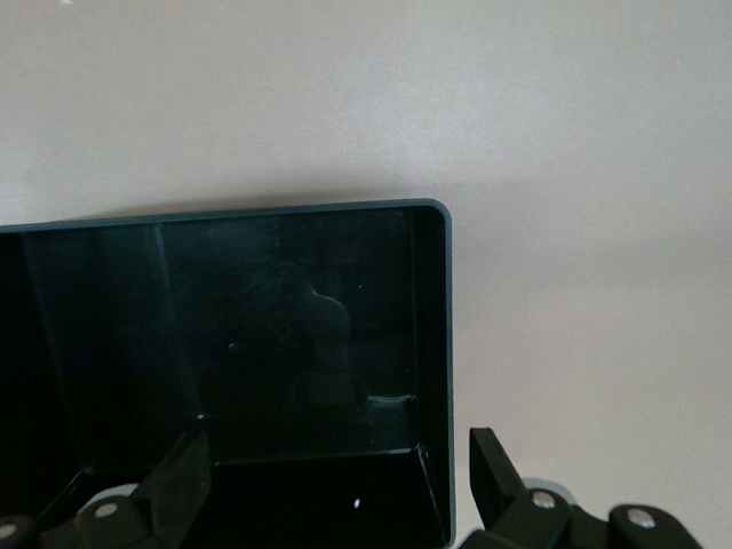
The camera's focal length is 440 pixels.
In the image from the wrist camera, what shift lines the gripper up on the black box at pixel (443, 342)? Roughly is fine.
About 0.06m to the right and 0.00m up.
